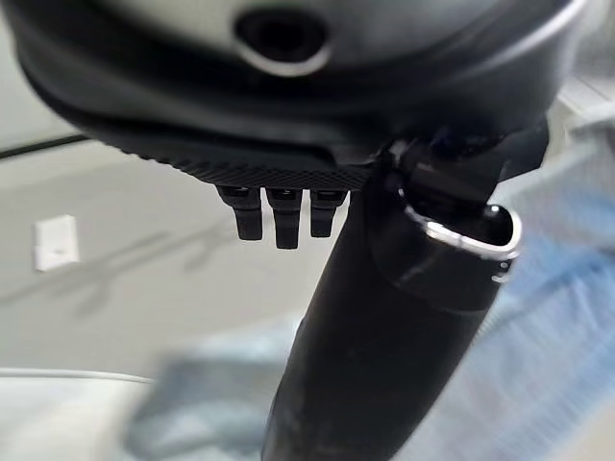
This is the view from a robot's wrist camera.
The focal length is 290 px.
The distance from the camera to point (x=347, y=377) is 9 centimeters.
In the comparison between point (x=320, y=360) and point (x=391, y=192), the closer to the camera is point (x=391, y=192).
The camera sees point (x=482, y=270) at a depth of 6 centimeters.
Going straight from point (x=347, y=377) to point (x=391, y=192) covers 6 centimeters.
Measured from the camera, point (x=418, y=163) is 7 centimeters away.
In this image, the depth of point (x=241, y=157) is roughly 7 centimeters.
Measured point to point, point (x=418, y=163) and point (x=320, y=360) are 6 centimeters apart.
